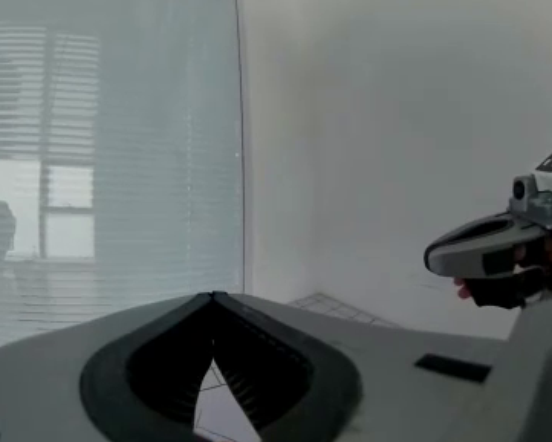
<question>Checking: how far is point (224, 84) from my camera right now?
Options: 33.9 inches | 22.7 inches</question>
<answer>22.7 inches</answer>
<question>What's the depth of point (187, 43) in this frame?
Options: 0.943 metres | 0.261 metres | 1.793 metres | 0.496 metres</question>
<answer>0.496 metres</answer>
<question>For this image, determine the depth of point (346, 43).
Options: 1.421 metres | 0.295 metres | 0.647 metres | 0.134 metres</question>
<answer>0.647 metres</answer>
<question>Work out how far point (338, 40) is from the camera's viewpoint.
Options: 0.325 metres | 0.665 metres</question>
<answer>0.665 metres</answer>
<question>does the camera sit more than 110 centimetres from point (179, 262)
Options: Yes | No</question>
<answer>No</answer>
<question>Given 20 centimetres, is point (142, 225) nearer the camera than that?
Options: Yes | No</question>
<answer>No</answer>
